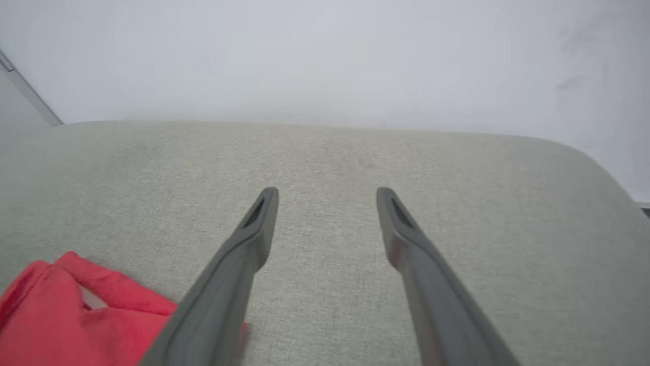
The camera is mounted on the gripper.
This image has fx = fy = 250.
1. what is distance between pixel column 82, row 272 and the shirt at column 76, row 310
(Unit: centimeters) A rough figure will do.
approximately 4 centimeters
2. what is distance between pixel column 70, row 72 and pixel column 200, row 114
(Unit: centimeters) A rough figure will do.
approximately 39 centimeters
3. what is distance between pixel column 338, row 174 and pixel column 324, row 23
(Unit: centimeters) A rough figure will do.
approximately 32 centimeters
